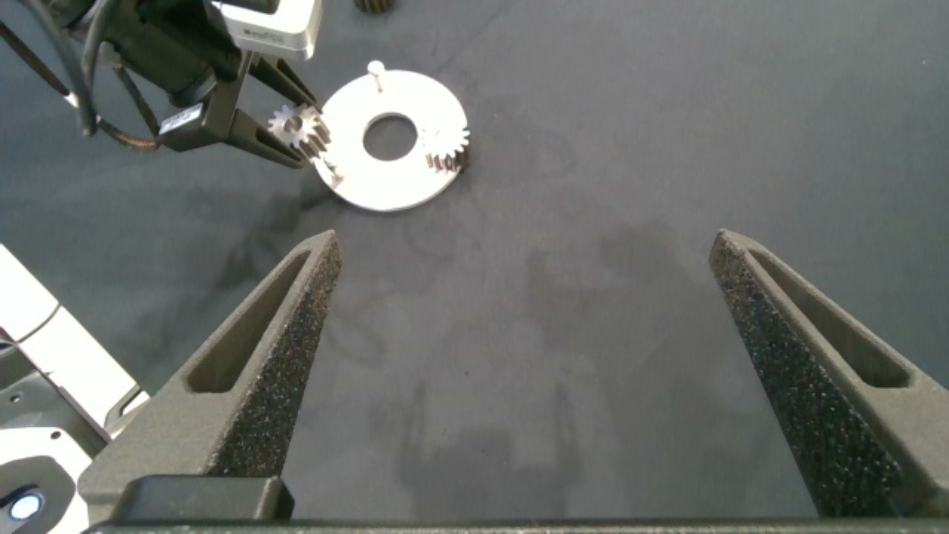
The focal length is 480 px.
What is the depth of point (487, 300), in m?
0.39
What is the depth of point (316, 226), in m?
0.41
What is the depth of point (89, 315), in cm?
39.6
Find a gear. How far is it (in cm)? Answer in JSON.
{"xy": [298, 126], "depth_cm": 35.9}
